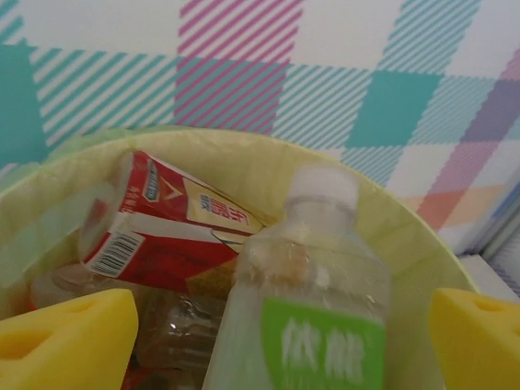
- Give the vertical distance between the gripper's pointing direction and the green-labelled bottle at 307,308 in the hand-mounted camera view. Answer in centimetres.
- 3.0 centimetres down
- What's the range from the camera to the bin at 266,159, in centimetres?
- about 27.6 centimetres
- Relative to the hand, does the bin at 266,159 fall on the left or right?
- left
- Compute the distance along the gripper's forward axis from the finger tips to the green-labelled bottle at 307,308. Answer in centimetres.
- about 2.8 centimetres
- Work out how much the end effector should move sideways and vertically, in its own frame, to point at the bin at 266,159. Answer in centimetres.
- 1.0 centimetres left / 4.1 centimetres down
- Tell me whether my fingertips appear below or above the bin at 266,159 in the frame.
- below
